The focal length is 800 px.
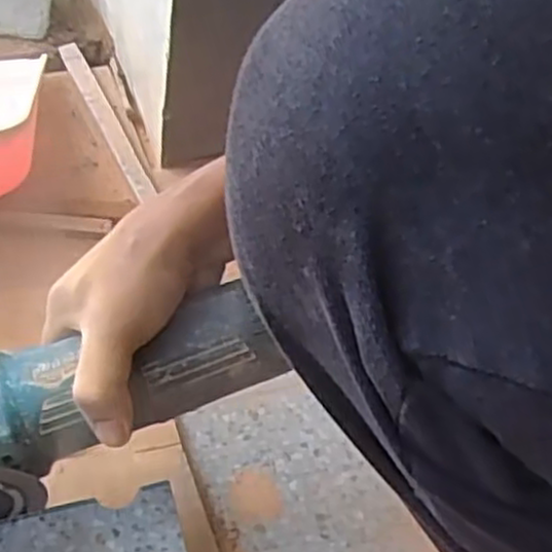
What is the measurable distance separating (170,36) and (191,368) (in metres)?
0.329

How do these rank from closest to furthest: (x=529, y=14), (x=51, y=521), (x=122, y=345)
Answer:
(x=529, y=14) → (x=122, y=345) → (x=51, y=521)

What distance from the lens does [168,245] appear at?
15.95 inches

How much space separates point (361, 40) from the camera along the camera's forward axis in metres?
0.186

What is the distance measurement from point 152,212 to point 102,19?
490 mm

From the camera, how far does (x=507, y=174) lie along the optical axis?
180mm

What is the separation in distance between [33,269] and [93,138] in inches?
6.61

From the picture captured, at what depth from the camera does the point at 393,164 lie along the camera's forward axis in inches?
7.33

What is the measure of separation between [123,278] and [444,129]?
24.9cm

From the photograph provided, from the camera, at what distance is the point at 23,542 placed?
428 mm

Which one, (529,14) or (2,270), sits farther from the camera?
(2,270)

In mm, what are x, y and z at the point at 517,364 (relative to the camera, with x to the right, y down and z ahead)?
(55, 21, 192)

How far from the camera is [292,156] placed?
200 mm

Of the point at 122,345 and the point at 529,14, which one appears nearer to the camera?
the point at 529,14

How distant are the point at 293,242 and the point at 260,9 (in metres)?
0.498

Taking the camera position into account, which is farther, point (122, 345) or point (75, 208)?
point (75, 208)

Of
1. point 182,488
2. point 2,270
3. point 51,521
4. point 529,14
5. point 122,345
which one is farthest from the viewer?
point 2,270

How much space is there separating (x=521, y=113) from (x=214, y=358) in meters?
0.268

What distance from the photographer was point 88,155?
0.719m

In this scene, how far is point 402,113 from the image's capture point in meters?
0.182

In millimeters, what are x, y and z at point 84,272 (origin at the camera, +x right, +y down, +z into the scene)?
(-102, -2, 415)

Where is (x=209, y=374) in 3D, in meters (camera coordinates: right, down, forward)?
(-0.036, 0.052, 0.421)

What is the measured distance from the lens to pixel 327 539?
52.3 centimetres
